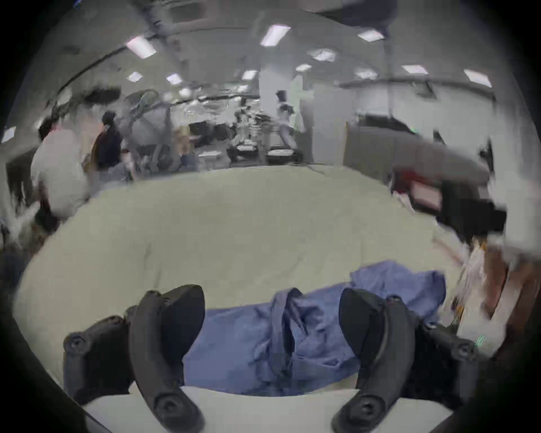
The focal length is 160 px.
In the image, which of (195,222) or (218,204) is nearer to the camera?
(195,222)

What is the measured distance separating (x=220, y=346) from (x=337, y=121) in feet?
11.895

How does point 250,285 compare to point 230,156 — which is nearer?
point 250,285

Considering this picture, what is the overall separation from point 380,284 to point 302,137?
3.708 m

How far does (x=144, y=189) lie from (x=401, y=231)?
120.6 centimetres

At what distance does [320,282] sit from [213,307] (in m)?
0.200

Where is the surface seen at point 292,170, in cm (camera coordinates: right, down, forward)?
(15.1, -32.5, 107.3)

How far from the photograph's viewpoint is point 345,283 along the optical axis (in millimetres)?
281

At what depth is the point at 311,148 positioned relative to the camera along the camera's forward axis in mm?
3044

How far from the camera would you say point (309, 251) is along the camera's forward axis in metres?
0.367

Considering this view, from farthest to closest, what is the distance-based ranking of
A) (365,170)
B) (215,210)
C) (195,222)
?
1. (365,170)
2. (215,210)
3. (195,222)

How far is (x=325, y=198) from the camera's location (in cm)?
65.2

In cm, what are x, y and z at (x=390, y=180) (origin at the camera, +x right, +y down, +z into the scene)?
(70.2, -21.2, 75.6)

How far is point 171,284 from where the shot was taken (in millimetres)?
252

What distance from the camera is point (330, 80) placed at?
537.0 cm

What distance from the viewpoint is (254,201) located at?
59.3cm

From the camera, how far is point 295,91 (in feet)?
10.151

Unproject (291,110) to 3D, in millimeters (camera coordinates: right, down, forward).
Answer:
(375, -1952, 2510)

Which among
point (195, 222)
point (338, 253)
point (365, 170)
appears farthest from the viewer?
point (365, 170)

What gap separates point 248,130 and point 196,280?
12.483 feet

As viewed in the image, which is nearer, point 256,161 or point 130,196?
point 130,196

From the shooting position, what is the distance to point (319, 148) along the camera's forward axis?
300.4 cm

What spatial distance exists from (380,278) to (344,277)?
8.4 centimetres
